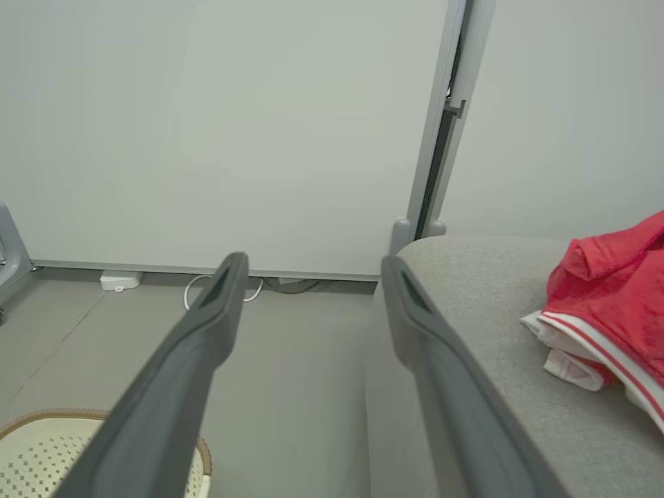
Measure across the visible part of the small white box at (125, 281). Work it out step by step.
True size ≈ 9.7 cm
Edges: (100, 280), (139, 282)
Size in the image = √((139 - 100)² + (282 - 280)²) = 39 px
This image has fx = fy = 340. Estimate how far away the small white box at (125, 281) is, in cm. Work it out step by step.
Distance = focal length · true size / size in the image = 340 · 9.7 / 39 = 84.6 cm
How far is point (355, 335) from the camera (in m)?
0.779
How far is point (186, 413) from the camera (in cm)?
6.6
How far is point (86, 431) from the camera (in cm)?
43.5
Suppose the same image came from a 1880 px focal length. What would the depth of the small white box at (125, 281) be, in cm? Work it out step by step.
Distance = focal length · true size / size in the image = 1880 · 9.7 / 39 = 467.6 cm
